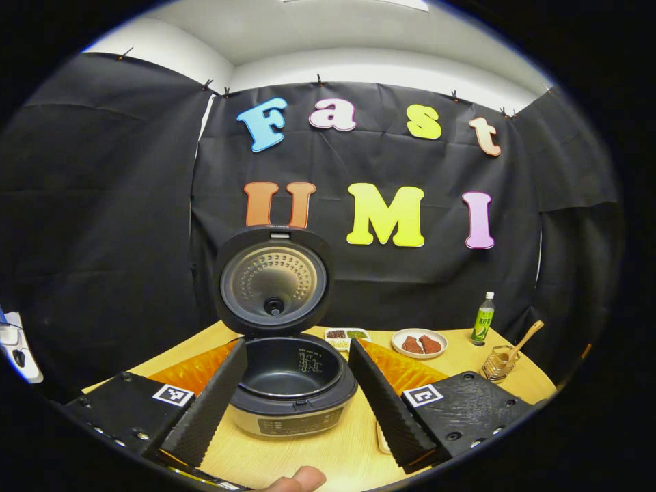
Input: Need the camera-distance difference: the point at 483,294 minus the point at 395,395. In millimetres, please. Just the number.
Output: 781
Input: Is the point at 266,319 in front of the point at 124,203, as seen from the camera? Write 1 for yes and 0 for no.
Output: 1
Input: Which sits in front relative to the camera, the point at 238,405 or the point at 274,131?
Output: point at 238,405
